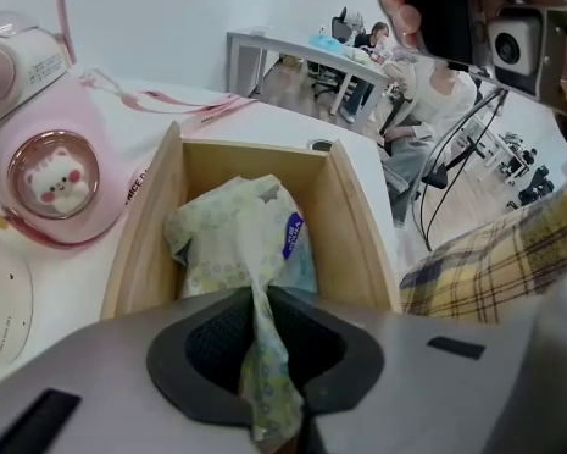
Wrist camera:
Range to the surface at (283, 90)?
163.6 cm
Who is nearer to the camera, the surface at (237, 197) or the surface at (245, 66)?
The surface at (237, 197)
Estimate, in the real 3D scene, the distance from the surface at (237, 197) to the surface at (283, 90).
208.4 cm
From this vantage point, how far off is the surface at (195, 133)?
19.9 cm
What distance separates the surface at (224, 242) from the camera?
10.3 cm
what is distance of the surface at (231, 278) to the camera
10.4 cm
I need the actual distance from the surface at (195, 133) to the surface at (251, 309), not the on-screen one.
21.5 cm
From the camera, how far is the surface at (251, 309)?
10.2 cm
